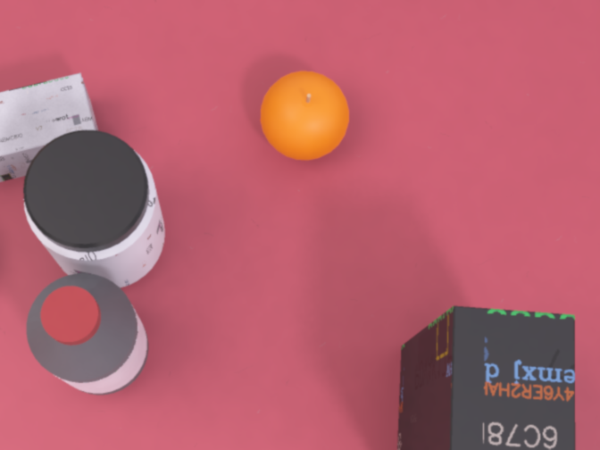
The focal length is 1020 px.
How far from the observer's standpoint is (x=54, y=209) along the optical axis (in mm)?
576

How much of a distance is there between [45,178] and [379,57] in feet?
0.909

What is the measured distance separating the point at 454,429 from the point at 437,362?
2.09 inches

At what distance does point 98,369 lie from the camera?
0.569 meters

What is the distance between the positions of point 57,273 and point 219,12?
22.2 cm

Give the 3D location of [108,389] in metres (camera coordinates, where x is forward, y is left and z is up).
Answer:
(0.643, 0.121, -0.104)

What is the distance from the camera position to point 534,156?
0.732 metres

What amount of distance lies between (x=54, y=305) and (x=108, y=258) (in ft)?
0.213

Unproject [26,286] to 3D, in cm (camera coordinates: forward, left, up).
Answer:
(68.4, 18.4, -4.1)

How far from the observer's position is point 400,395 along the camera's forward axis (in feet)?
2.224

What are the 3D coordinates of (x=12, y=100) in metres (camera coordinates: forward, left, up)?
(0.662, 0.187, 0.081)

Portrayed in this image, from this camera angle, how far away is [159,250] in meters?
0.679

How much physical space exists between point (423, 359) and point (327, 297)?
0.111 m

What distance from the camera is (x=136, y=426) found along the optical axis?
66.7 centimetres

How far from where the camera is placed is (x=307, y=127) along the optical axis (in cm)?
67.0

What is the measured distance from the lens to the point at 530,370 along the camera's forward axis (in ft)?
1.725

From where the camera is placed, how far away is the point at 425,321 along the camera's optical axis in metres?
0.697
